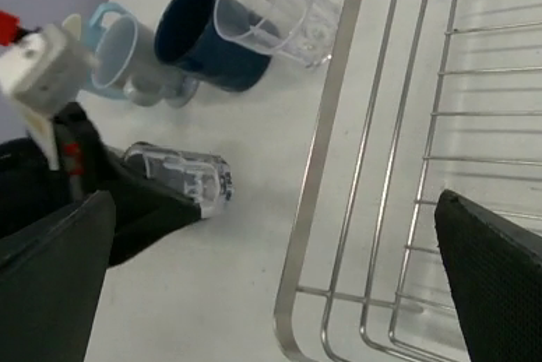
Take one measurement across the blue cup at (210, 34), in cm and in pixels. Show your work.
Real size ≈ 11.7 cm
Endpoints: (165, 12), (269, 64)
Apparent size = sqrt((269 - 165)^2 + (64 - 12)^2) = 116 px
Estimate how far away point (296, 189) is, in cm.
46.2
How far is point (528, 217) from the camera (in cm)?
32.0
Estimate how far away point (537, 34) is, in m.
0.357
